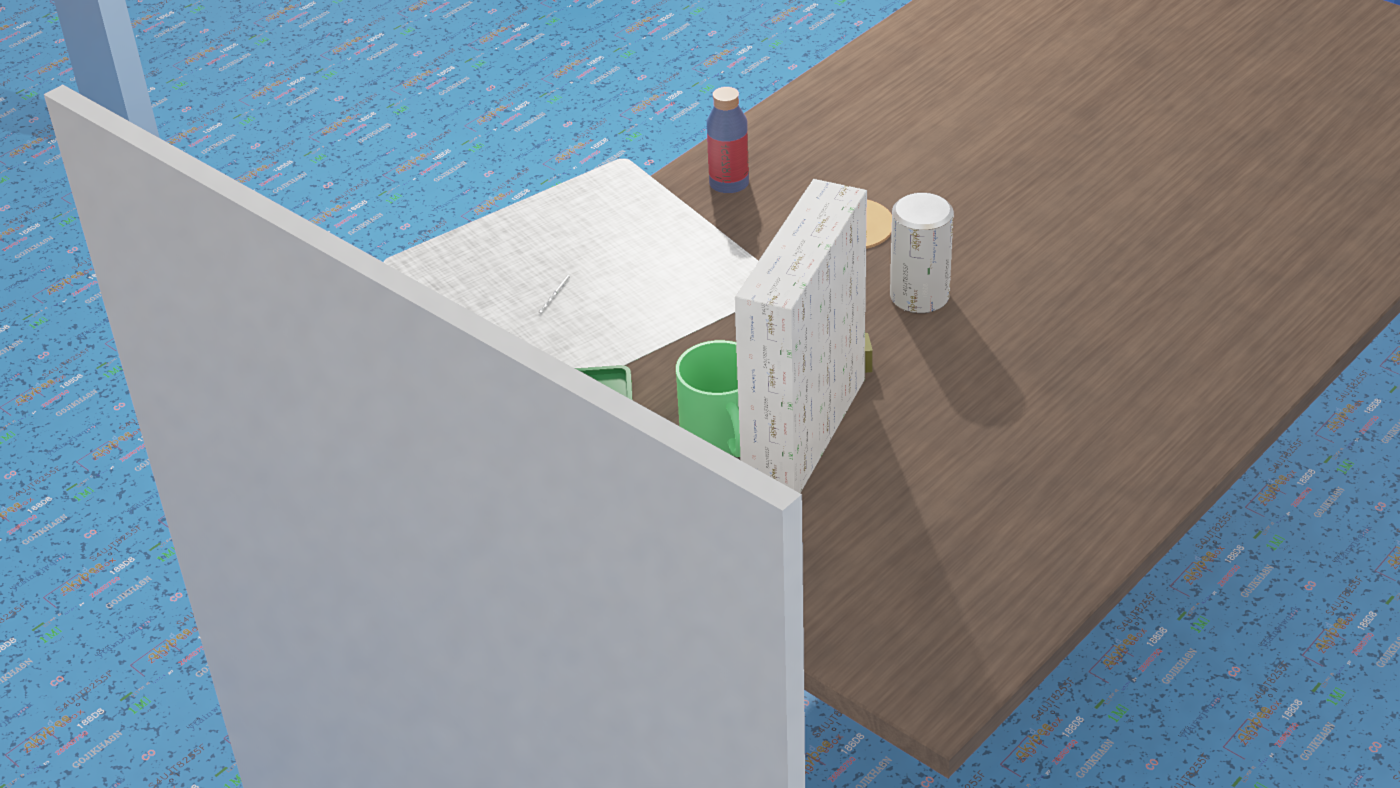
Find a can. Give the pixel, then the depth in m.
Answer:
(921,253), 2.240 m

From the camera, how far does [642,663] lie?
1617 millimetres

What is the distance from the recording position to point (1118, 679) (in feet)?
8.880

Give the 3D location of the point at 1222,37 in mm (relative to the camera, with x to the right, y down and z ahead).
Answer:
(683, -466, 2713)

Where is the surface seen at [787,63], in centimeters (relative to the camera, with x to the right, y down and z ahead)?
(16.4, -61.9, 389.0)

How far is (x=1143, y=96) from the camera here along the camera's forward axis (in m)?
2.614

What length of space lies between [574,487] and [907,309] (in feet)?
2.730

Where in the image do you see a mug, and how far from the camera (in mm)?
[704,407], 2090 mm

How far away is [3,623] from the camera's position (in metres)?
2.865

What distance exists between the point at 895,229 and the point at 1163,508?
428mm

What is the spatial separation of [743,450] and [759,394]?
0.266 feet

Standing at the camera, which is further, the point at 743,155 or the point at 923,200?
the point at 743,155

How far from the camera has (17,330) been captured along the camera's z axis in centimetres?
336.5

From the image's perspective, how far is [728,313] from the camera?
91.01 inches

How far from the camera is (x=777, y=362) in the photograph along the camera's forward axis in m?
1.963

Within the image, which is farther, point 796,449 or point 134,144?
point 796,449

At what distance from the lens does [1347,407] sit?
3093 millimetres

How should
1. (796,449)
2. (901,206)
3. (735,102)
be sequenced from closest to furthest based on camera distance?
(796,449) → (901,206) → (735,102)

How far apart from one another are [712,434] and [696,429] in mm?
18
